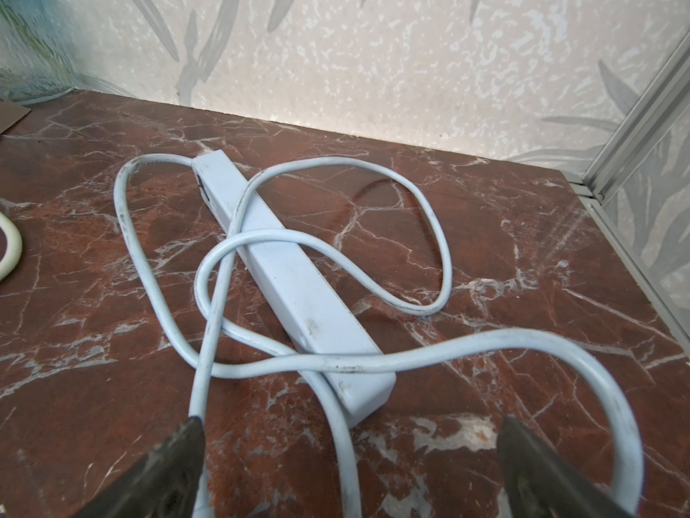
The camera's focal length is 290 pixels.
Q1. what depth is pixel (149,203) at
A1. 10.6 inches

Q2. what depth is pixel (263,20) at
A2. 14.2 inches

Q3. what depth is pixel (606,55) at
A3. 13.5 inches

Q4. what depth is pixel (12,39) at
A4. 13.0 inches

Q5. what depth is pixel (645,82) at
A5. 13.9 inches

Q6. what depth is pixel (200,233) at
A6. 9.9 inches

